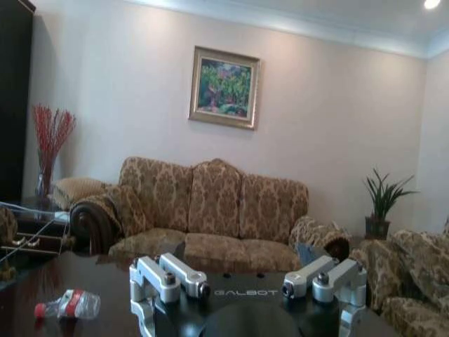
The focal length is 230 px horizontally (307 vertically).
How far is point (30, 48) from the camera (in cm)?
263.0
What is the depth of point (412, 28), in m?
2.941
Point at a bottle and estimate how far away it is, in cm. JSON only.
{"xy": [69, 305], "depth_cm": 81.3}
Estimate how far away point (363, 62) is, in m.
3.040
